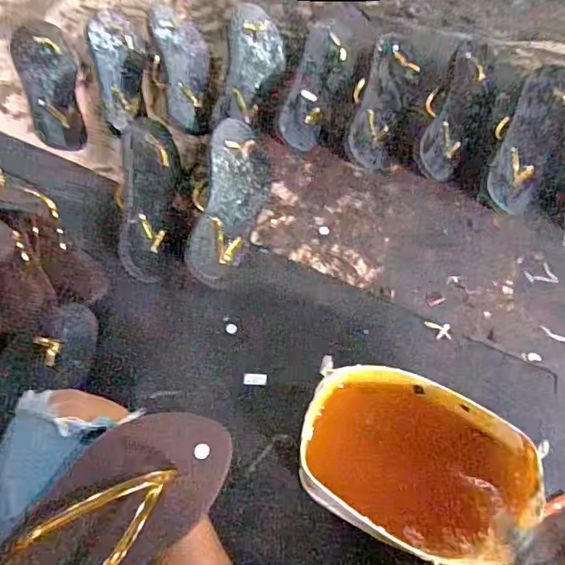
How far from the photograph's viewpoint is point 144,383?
0.565 meters

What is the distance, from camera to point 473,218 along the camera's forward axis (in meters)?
0.668

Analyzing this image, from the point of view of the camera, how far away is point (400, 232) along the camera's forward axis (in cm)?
66.7

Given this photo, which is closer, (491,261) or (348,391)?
(348,391)

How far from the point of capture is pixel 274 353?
59.3 centimetres

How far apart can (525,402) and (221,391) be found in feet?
1.088

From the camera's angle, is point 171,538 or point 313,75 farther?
point 313,75

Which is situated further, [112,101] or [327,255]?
[112,101]

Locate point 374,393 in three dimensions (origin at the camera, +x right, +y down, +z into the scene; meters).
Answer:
(0.083, 0.100, 0.462)

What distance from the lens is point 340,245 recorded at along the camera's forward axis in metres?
0.663

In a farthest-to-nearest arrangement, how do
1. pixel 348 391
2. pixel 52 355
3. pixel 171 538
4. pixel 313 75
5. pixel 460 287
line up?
1. pixel 313 75
2. pixel 460 287
3. pixel 52 355
4. pixel 348 391
5. pixel 171 538

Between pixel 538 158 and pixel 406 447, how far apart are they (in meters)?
0.443

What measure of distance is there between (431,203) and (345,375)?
323 millimetres

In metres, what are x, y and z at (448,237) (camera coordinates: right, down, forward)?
(0.214, -0.058, 0.660)

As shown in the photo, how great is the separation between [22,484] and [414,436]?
0.331 meters

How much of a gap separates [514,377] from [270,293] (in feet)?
0.965

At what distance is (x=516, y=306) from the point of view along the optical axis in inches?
24.11

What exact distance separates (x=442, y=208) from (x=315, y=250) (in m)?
0.179

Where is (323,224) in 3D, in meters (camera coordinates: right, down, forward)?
(0.055, -0.077, 0.680)

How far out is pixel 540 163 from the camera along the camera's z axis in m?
0.670

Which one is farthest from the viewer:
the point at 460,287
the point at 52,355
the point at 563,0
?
the point at 563,0

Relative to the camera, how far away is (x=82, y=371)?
1.823ft

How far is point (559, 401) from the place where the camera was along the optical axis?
55.4 centimetres
